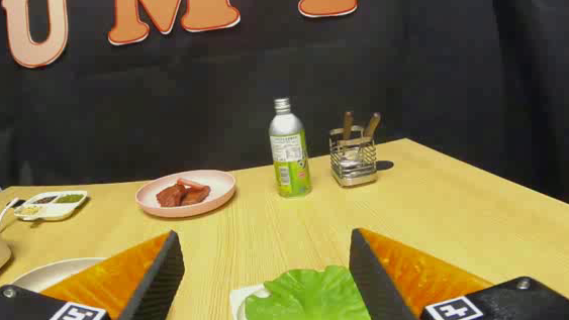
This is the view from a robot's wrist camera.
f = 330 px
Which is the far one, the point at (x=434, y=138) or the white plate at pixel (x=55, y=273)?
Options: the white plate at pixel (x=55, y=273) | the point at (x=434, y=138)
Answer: the point at (x=434, y=138)
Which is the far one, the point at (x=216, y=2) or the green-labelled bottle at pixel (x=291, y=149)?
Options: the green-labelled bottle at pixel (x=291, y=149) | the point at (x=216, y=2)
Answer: the point at (x=216, y=2)
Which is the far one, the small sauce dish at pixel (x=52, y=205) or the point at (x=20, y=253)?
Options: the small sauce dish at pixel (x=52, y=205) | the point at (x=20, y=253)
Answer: the small sauce dish at pixel (x=52, y=205)
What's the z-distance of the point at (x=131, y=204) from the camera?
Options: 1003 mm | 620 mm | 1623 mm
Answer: 620 mm
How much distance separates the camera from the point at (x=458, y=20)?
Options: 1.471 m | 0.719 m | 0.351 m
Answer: 0.719 m
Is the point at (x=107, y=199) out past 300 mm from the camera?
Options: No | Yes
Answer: Yes
